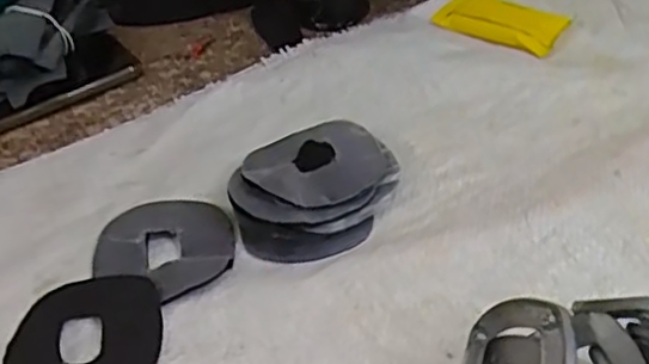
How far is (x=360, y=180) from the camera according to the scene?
0.416 m

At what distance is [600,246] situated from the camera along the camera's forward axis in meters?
0.364

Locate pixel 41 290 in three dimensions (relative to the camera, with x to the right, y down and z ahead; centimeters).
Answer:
(-15.2, 5.9, 40.1)

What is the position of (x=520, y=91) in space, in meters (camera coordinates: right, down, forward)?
(0.136, -0.063, 0.494)

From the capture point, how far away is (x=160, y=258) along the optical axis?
41.3cm

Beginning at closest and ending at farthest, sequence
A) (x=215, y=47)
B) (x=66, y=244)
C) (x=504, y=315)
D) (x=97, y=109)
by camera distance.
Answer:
(x=504, y=315)
(x=66, y=244)
(x=97, y=109)
(x=215, y=47)

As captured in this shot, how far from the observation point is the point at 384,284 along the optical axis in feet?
1.236

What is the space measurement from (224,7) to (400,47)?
0.197m

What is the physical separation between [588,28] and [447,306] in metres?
0.294

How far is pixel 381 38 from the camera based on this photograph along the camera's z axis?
569 millimetres

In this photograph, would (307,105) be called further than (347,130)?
Yes

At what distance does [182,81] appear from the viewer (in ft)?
1.877

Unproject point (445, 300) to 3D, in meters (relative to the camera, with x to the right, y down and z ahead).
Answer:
(0.061, 0.060, 0.363)

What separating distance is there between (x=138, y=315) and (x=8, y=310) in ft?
0.244

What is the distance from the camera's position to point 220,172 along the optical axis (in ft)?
1.515

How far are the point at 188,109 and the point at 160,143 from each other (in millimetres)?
41

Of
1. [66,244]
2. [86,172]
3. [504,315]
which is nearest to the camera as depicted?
[504,315]

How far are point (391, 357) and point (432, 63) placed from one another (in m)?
0.255

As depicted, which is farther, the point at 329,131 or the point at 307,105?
the point at 307,105

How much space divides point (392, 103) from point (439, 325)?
19.4cm

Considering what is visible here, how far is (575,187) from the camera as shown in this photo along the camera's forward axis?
396 mm

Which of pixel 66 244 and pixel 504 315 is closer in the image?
pixel 504 315

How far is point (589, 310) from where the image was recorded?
0.923 ft
